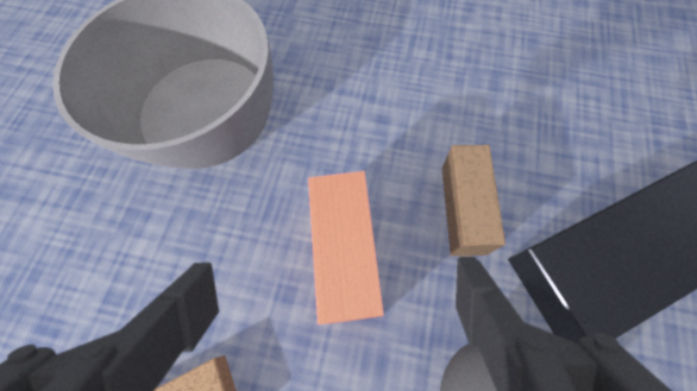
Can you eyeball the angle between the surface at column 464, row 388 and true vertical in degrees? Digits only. 37
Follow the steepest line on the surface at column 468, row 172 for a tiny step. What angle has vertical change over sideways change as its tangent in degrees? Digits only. 0
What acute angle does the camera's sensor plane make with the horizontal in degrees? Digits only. 20
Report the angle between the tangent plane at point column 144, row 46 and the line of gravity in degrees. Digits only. 16
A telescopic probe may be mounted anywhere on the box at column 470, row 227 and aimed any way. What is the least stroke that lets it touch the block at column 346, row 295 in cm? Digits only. 4.8
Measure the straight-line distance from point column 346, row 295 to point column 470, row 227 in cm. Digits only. 7.6
